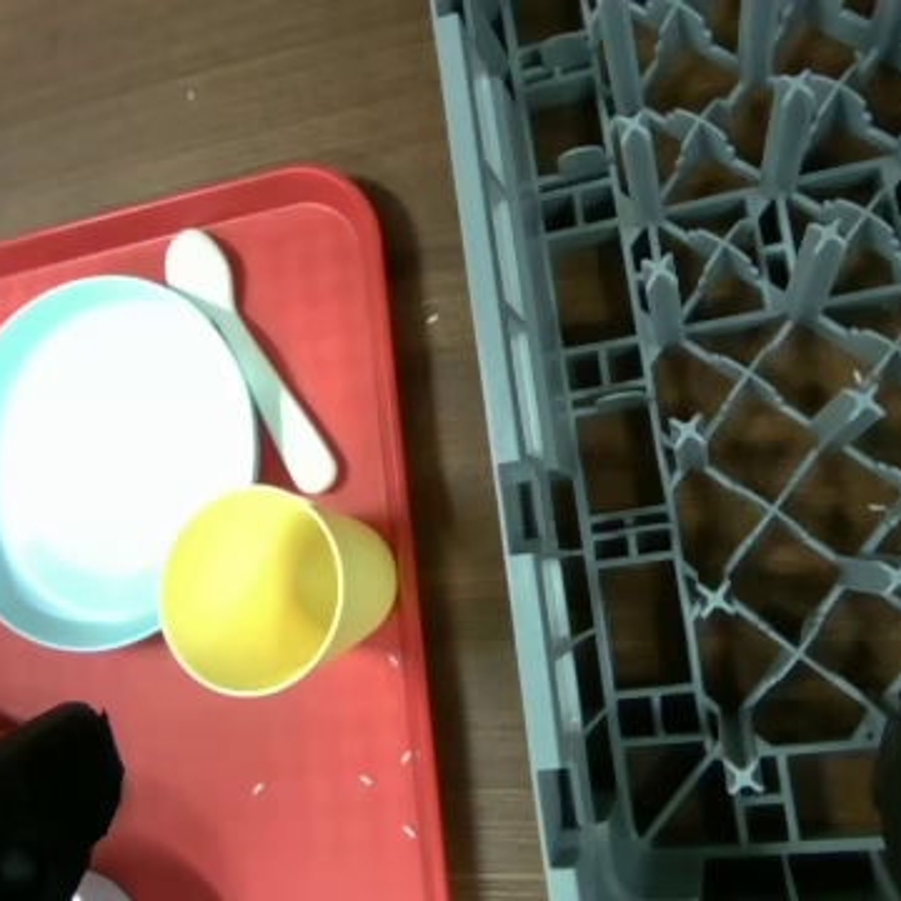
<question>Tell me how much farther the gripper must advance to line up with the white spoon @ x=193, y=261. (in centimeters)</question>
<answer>33.3 cm</answer>
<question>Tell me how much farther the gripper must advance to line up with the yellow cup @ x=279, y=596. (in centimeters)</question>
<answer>22.9 cm</answer>
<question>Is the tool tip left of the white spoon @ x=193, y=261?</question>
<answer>No</answer>
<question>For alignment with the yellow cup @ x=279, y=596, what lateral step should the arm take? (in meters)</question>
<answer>0.095 m to the left</answer>
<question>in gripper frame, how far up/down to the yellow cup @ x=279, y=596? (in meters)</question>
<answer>0.139 m down</answer>
